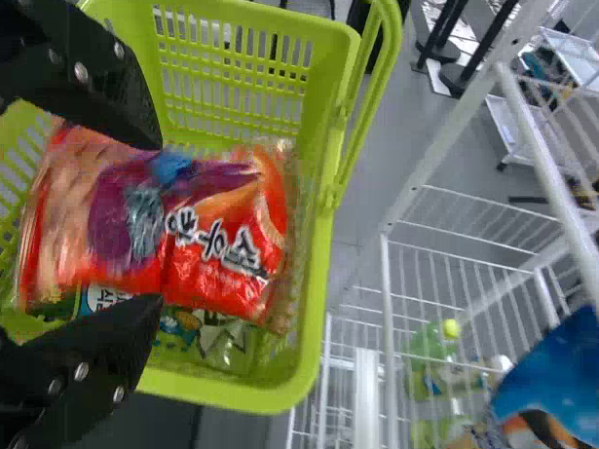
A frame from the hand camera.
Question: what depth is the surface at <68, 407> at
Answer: 11.4cm

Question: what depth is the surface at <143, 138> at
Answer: 15.0cm

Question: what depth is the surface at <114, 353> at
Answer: 13.5cm

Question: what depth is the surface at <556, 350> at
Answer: 31.8cm

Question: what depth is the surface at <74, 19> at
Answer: 10.1cm

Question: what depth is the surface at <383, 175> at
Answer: 171.8cm

